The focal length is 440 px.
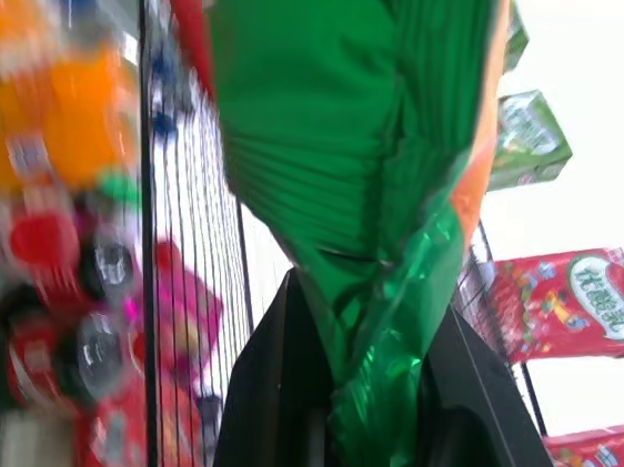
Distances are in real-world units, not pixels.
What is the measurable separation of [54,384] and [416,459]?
266mm

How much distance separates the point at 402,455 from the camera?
0.061 metres

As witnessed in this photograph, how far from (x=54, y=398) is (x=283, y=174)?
0.896 feet

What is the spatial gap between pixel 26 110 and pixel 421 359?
358 mm

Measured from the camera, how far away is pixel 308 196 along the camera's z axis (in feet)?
0.210

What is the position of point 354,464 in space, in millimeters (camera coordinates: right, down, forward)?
(6, 33, 61)

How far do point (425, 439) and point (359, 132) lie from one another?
0.045 meters

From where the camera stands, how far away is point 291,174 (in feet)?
0.211

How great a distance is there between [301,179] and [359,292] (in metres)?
0.018

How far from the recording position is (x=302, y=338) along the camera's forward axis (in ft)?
0.217

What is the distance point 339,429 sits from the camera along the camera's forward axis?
60mm

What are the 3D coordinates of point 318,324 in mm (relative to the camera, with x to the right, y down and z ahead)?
(1, 13, 65)

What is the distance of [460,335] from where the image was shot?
68mm

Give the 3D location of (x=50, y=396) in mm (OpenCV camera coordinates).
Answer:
(-160, 100, 261)

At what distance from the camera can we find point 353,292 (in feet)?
0.204

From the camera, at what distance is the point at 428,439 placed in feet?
0.197

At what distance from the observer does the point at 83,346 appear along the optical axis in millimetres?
260
